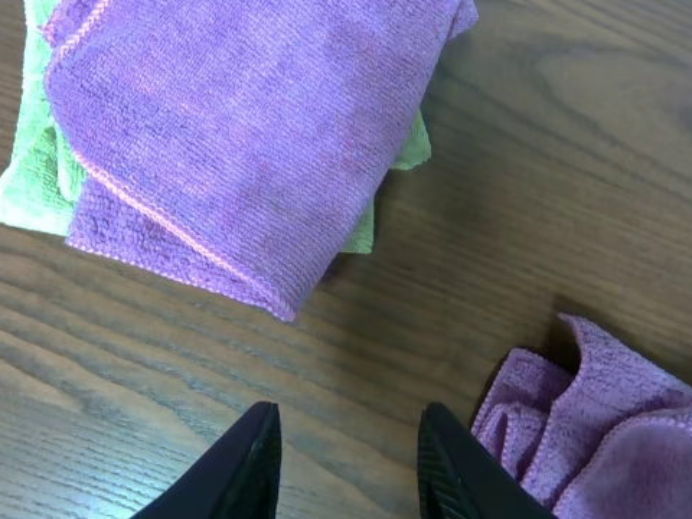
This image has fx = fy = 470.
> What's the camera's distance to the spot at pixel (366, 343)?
around 0.220 m
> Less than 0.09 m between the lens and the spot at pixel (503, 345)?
nope
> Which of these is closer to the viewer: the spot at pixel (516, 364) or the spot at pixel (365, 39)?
the spot at pixel (365, 39)
